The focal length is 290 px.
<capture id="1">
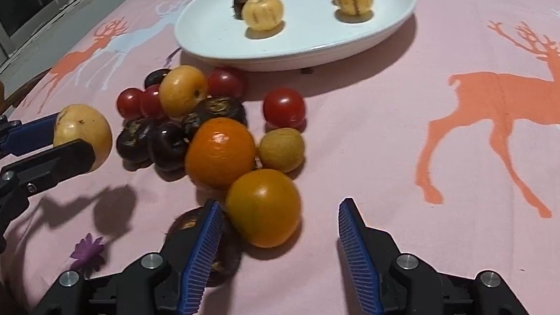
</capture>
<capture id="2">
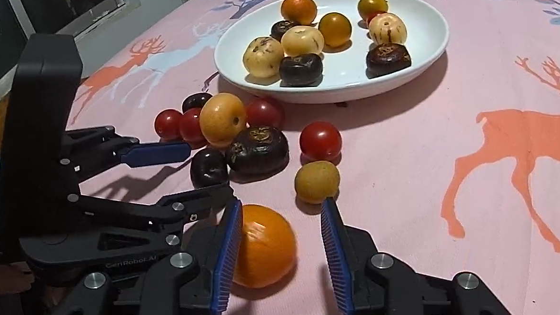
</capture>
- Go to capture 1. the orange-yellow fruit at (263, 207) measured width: 0.036 metres
